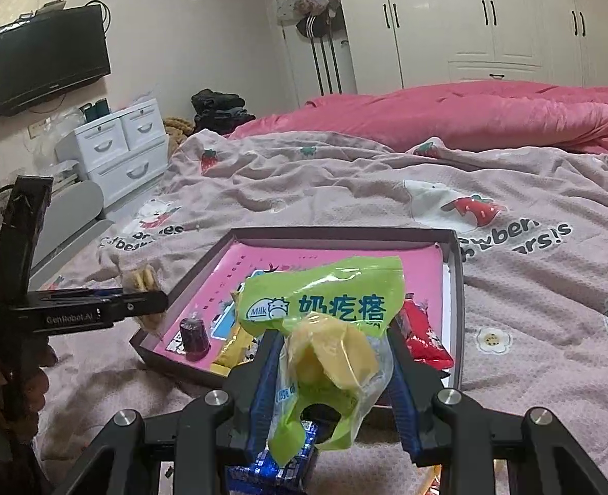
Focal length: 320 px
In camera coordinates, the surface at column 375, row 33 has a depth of 2.087 m.
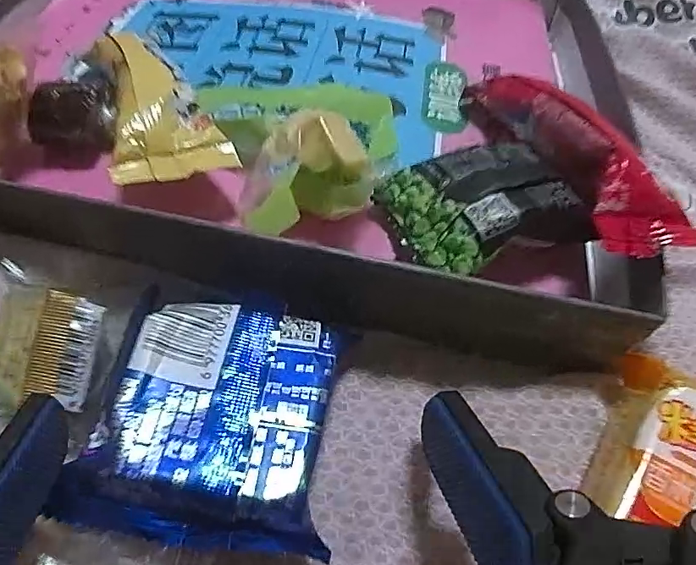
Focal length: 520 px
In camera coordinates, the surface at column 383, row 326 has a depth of 0.149 m.
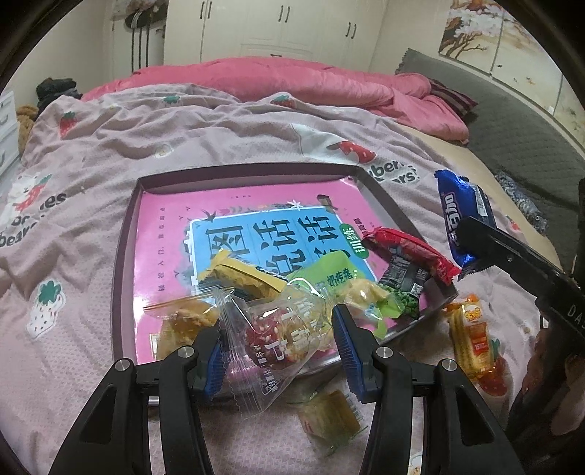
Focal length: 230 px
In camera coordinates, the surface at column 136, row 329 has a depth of 0.137 m.
